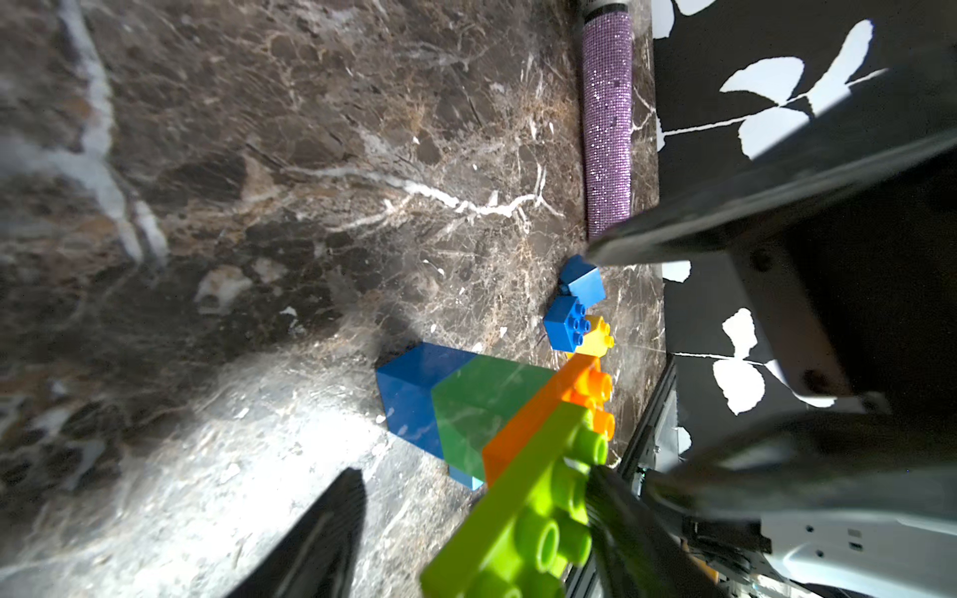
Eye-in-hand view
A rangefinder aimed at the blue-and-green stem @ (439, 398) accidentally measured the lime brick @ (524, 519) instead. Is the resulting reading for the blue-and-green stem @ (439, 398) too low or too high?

Too low.

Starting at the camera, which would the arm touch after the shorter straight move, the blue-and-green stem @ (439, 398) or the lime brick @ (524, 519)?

The lime brick.

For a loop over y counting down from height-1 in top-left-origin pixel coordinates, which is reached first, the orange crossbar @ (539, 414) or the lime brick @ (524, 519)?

The lime brick.

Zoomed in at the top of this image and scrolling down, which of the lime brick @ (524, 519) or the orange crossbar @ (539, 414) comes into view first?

The orange crossbar.

